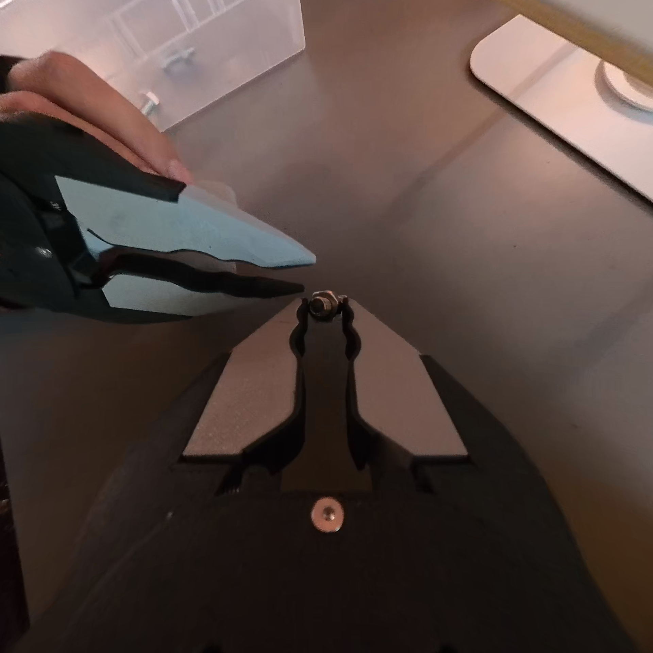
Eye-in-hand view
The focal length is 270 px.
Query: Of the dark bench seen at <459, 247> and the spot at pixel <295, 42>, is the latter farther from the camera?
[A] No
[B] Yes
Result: [B]
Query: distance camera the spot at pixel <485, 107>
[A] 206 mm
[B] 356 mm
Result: [A]
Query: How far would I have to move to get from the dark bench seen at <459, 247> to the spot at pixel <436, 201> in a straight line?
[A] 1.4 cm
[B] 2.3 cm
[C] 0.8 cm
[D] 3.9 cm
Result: [D]
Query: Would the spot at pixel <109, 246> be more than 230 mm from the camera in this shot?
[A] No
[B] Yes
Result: [A]
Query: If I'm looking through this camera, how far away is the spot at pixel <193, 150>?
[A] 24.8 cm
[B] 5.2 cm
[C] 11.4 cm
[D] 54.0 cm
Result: [A]
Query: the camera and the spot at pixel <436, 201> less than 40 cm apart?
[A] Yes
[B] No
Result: [A]
